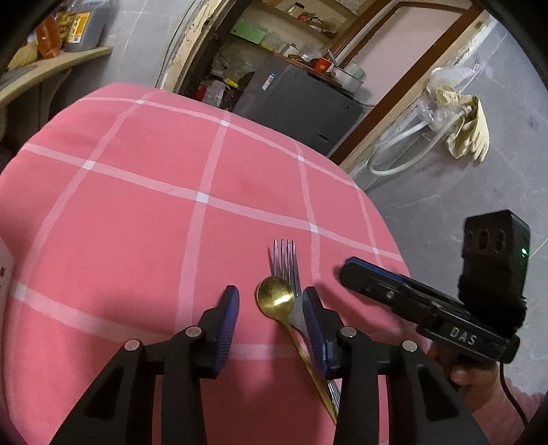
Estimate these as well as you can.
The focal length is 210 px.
1. Does the spot at x=394, y=163 appear closer to the camera than the pink checked tablecloth at x=137, y=205 in this picture? (yes/no)
No
2. From this vantage point, how far off is the steel fork? Use cm.
Estimated at 15.8 cm.
